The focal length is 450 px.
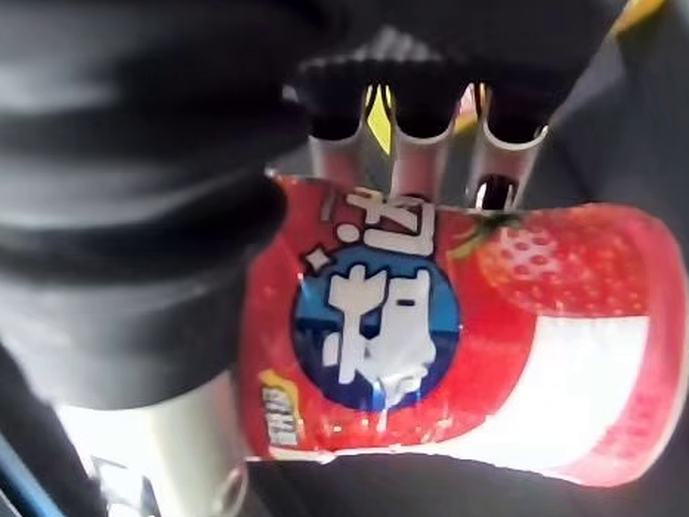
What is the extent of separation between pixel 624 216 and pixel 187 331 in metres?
0.086

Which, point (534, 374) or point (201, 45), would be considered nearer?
point (201, 45)

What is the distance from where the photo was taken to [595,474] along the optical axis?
0.092 m

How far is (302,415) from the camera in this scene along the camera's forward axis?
0.085 metres

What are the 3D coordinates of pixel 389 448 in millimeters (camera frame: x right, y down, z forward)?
(9, 39, 89)

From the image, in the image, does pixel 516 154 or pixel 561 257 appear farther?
pixel 516 154

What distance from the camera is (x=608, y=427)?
0.085m

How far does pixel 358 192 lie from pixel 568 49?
0.151 feet

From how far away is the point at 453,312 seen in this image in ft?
0.285

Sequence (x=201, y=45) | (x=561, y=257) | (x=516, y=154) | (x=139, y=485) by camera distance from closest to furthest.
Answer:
(x=201, y=45), (x=139, y=485), (x=561, y=257), (x=516, y=154)

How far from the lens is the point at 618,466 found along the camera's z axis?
0.089m

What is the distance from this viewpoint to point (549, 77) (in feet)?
0.285

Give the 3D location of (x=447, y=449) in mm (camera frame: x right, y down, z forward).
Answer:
(21, 39, 89)

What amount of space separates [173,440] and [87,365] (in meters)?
0.019

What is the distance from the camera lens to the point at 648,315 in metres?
0.086

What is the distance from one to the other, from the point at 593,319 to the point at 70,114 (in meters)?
0.089

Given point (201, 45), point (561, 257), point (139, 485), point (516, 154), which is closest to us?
point (201, 45)

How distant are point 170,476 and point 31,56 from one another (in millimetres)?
61

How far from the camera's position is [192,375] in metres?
0.066

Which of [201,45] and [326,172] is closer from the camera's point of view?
[201,45]

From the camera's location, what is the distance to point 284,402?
8.5 centimetres

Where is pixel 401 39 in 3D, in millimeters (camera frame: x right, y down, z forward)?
(9, -33, 71)

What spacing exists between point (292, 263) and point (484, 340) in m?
0.040
